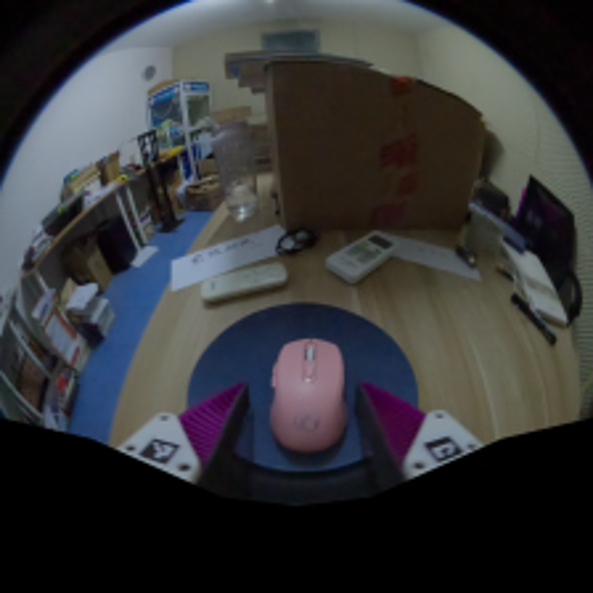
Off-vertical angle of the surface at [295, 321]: 89°
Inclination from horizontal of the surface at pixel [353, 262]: 3°
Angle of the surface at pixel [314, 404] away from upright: 83°
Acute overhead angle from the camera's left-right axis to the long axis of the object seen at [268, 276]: 16°
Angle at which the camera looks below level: 45°
